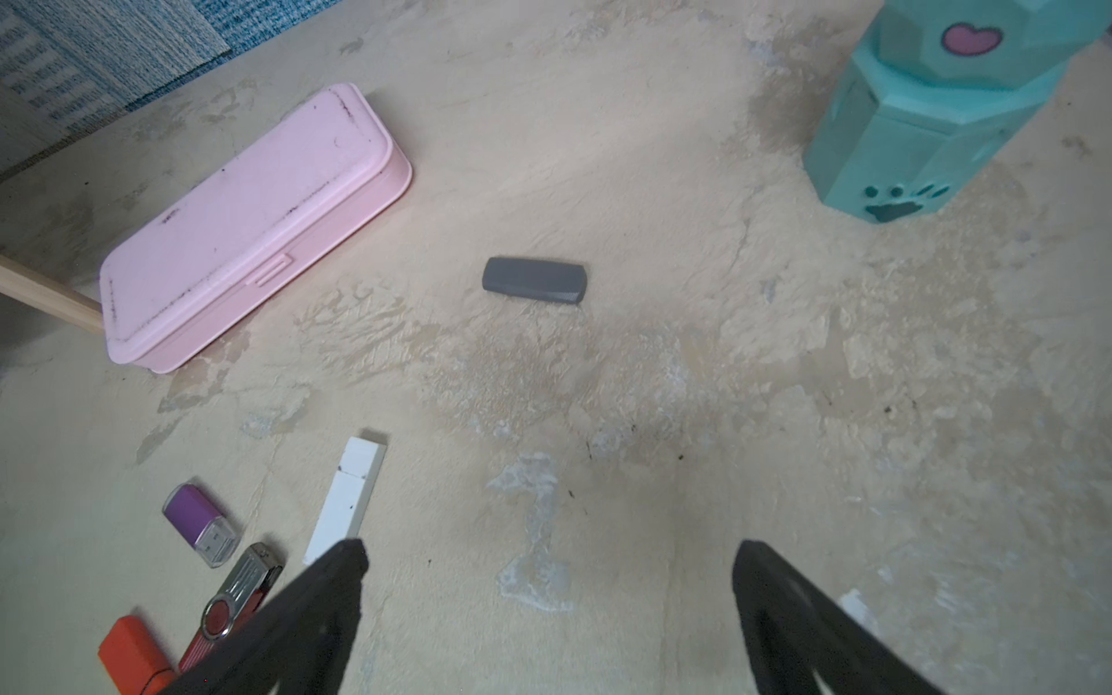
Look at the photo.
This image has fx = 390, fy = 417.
The length of the pink case is about 7.9 in.
The distance between the lens and the pink case is 9.1 in.
